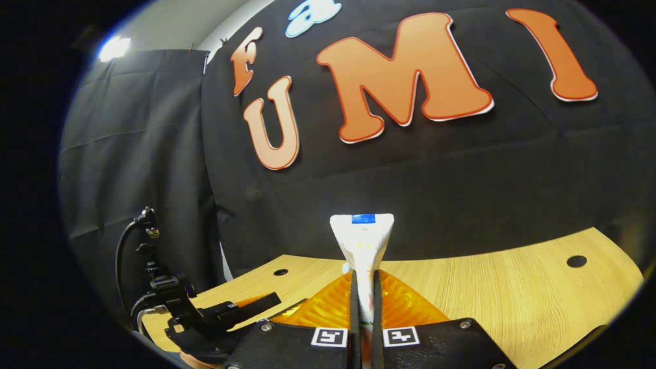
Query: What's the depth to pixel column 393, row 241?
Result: 48.1 cm
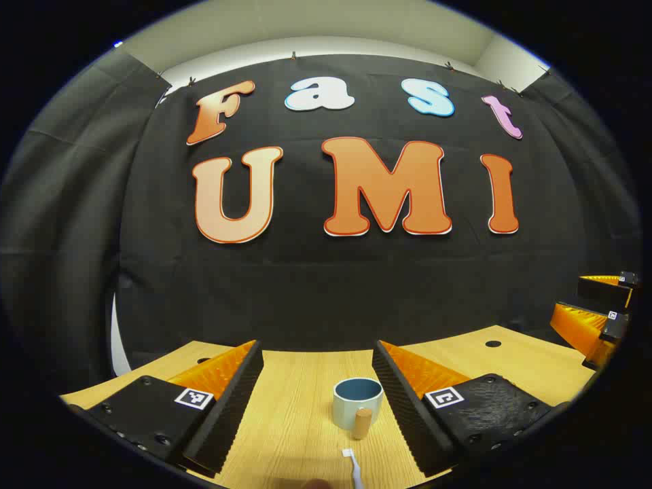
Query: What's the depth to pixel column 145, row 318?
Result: 58.6 cm
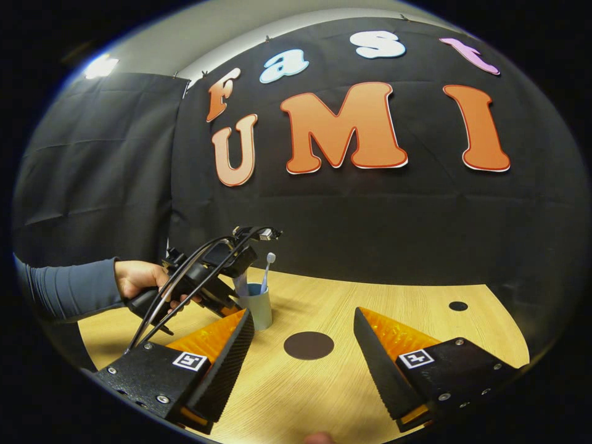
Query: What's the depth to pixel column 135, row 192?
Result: 72.2 cm
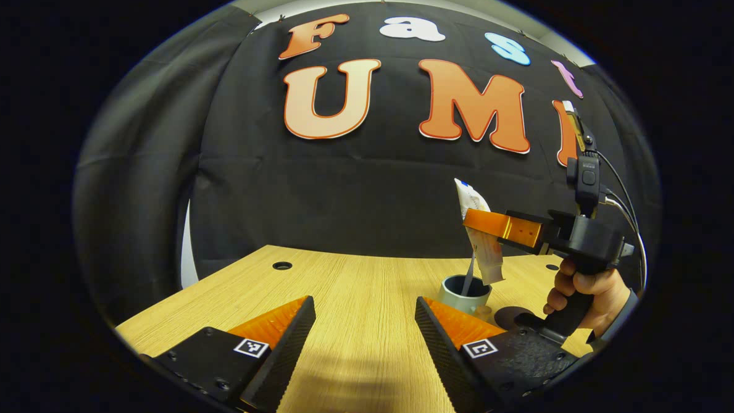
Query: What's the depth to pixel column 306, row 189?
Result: 60.0 cm
